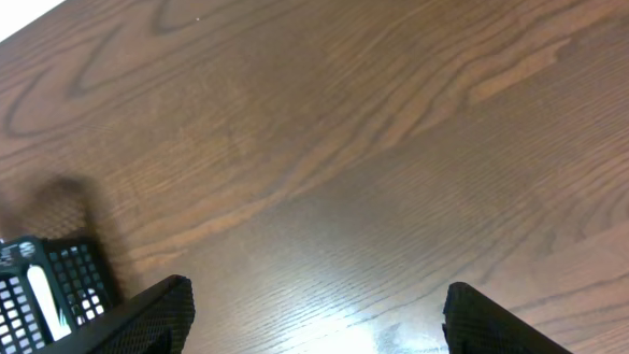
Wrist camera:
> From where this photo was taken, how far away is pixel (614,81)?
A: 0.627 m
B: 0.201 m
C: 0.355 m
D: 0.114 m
C: 0.355 m
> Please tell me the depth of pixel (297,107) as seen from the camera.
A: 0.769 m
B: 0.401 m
B: 0.401 m
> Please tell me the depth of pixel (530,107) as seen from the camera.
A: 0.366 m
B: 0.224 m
A: 0.366 m
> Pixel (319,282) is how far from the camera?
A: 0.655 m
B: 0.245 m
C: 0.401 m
C: 0.401 m
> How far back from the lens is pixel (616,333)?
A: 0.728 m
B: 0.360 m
B: 0.360 m
